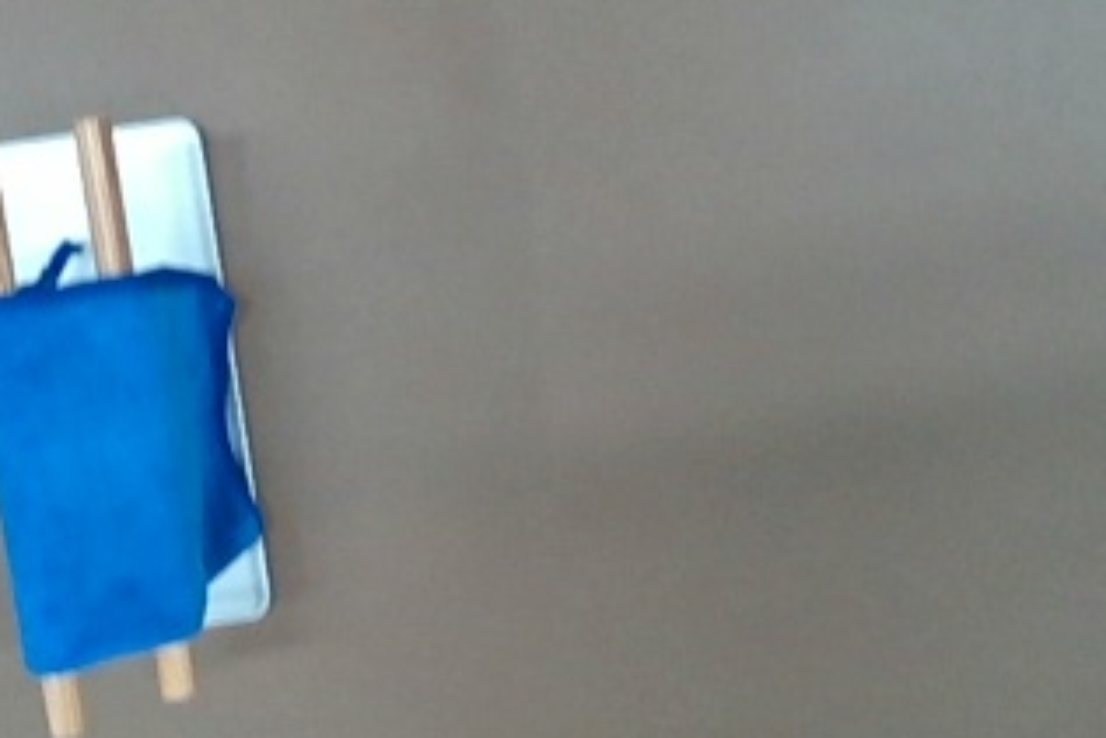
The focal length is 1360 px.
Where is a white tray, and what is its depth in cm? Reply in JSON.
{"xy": [155, 152], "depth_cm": 63.5}
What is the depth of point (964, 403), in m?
0.66
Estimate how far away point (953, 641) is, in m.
0.67
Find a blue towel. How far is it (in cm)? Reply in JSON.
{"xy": [103, 379], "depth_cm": 53.1}
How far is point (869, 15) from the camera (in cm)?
64.1
